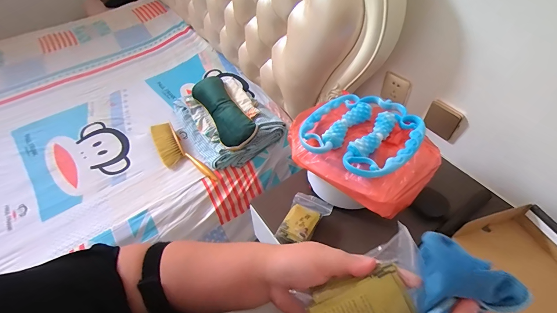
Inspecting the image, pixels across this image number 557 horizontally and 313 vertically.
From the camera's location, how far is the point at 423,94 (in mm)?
826

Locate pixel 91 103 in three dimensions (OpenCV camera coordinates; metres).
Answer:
(-0.879, -0.249, 1.355)

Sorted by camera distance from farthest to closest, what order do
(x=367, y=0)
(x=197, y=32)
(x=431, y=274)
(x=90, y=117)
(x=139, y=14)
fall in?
(x=139, y=14) → (x=197, y=32) → (x=90, y=117) → (x=367, y=0) → (x=431, y=274)

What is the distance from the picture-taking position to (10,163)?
113.4 centimetres

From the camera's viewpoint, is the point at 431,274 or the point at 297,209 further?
the point at 297,209

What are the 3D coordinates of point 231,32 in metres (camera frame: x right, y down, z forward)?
(-0.205, -0.540, 1.253)

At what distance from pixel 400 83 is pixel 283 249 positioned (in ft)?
2.31

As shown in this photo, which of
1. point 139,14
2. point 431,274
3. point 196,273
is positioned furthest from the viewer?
point 139,14

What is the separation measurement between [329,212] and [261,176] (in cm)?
42.6

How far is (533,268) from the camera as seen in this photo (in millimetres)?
551

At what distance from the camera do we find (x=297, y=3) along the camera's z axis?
819 mm

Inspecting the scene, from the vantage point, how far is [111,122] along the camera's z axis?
1274 mm

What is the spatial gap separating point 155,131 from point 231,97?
1.111ft

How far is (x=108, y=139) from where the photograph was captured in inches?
46.33

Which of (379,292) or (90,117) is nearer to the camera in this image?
(379,292)

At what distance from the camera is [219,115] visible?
1.13 m

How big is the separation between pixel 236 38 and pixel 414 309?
1210 mm

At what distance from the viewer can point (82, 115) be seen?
4.278 ft

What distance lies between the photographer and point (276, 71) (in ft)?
3.55

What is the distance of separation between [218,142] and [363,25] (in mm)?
648

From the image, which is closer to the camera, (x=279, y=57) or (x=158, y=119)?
(x=279, y=57)

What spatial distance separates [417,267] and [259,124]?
0.90m

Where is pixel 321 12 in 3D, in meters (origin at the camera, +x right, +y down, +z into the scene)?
(0.114, -0.385, 0.772)
